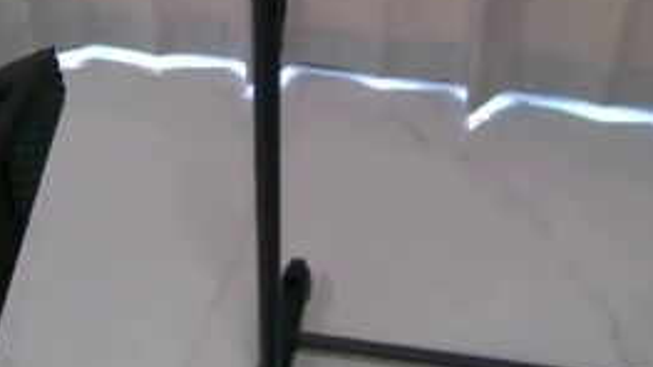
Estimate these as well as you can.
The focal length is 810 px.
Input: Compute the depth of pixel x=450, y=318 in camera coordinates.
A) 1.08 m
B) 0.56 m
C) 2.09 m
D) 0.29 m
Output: A) 1.08 m
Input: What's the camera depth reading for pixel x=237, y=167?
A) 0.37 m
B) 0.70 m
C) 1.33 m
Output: C) 1.33 m
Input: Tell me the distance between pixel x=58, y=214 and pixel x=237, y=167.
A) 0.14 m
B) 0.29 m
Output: B) 0.29 m
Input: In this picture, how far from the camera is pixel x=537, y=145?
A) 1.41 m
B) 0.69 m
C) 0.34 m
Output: A) 1.41 m
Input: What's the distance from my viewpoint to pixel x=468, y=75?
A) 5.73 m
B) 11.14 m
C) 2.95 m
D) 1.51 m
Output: D) 1.51 m
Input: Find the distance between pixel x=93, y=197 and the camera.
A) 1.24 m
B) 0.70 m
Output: A) 1.24 m
